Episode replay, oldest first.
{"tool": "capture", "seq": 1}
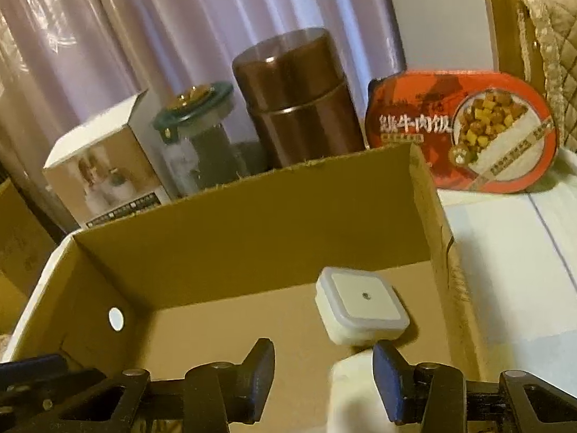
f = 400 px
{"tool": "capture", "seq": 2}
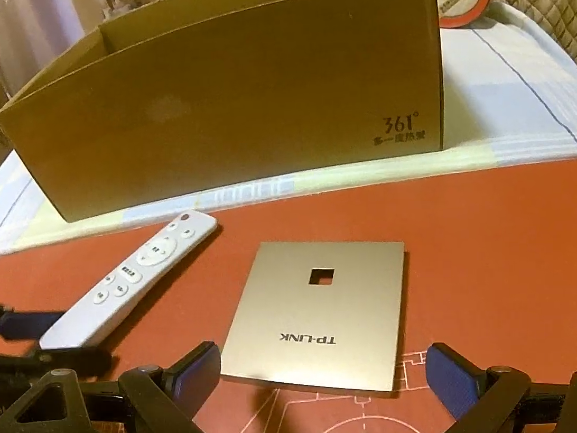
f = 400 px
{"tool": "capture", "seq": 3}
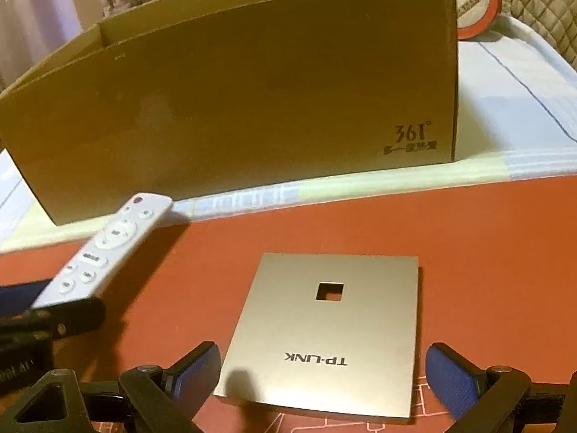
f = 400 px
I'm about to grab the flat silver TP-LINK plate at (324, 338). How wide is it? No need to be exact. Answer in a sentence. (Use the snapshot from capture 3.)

The flat silver TP-LINK plate at (324, 338) is approximately 9 cm in width.

